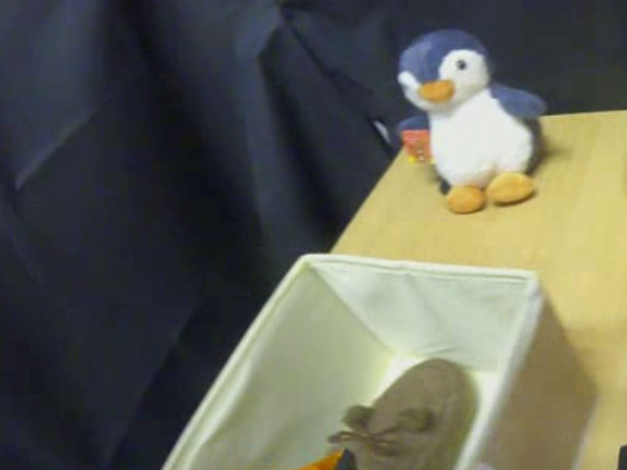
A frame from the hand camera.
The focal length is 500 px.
The spot at (316,359) lies at roughly 38.1 centimeters from the camera.
The cream fabric storage box seen at (515,421) lies at roughly 21.6 centimeters from the camera.
The plush penguin seen at (467,122) lies at roughly 51.5 centimeters from the camera.
The spot at (478,207) lies at roughly 55.5 centimeters from the camera.
The spot at (487,139) lies at roughly 51.2 centimeters from the camera.
The spot at (73,259) lies at roughly 79.8 centimeters from the camera.
